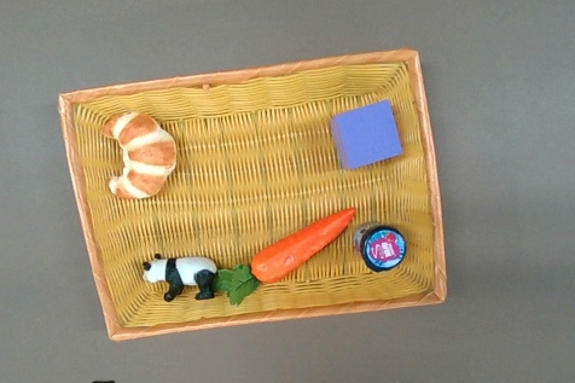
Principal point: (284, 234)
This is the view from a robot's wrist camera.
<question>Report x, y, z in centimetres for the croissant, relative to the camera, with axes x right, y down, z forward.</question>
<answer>(-15.2, -10.0, 52.3)</answer>
